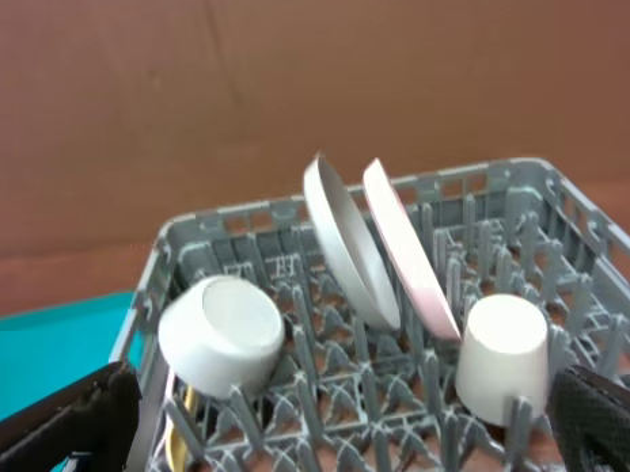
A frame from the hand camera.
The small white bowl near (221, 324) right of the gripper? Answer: no
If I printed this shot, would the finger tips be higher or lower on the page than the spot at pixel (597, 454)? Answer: higher
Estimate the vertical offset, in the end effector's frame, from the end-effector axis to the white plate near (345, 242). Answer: 8.6 centimeters down
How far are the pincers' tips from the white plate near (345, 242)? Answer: 25.8 centimeters
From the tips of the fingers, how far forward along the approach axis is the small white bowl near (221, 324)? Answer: 23.4 centimeters
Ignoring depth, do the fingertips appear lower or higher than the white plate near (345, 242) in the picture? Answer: lower
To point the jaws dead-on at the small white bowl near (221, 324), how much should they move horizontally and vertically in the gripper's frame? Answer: 10.5 centimeters left, then 16.1 centimeters down
